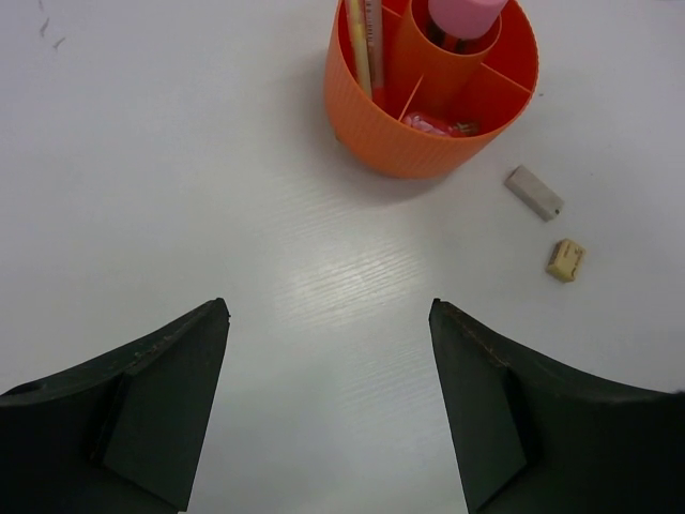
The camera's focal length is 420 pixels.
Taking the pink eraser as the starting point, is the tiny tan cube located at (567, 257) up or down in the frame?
down

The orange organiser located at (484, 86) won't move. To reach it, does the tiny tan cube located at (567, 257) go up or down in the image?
up

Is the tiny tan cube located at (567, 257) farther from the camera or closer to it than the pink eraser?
farther

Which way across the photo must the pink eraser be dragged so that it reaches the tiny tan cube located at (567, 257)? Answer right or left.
right

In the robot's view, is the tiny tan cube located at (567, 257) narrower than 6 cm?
yes

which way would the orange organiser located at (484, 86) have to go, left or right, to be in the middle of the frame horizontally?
left

